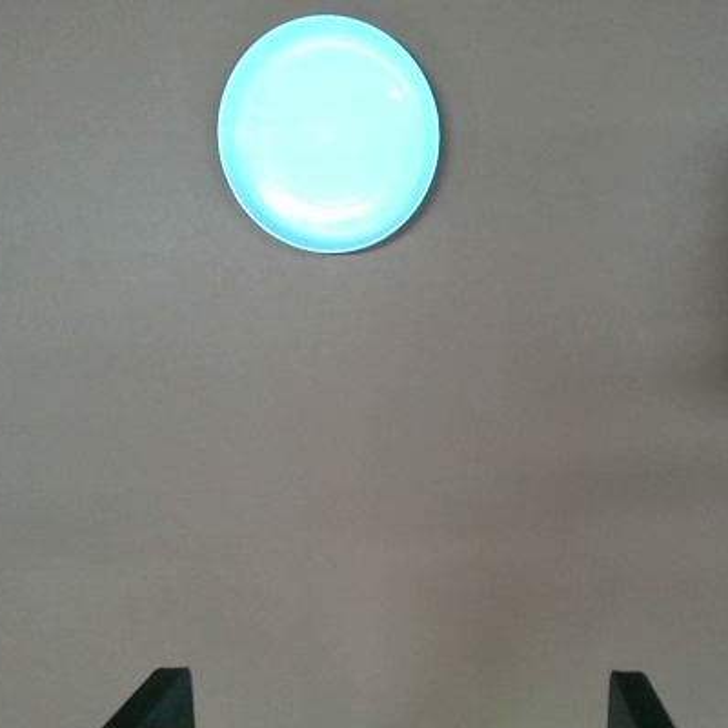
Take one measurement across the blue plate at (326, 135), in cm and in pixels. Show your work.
True size ≈ 18.4 cm
Opposite edges: (219, 133), (439, 133)
Size in pixels = 439 − 219 = 220 px
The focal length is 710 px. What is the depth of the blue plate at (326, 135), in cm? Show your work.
Depth = focal length × true size ÷ size in pixels = 710 × 18.4 ÷ 220 = 59.4 cm
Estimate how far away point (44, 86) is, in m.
0.59
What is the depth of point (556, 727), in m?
0.73
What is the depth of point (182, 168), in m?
0.61
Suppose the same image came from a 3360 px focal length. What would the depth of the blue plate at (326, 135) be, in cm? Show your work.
Depth = focal length × true size ÷ size in pixels = 3360 × 18.4 ÷ 220 = 281.0 cm
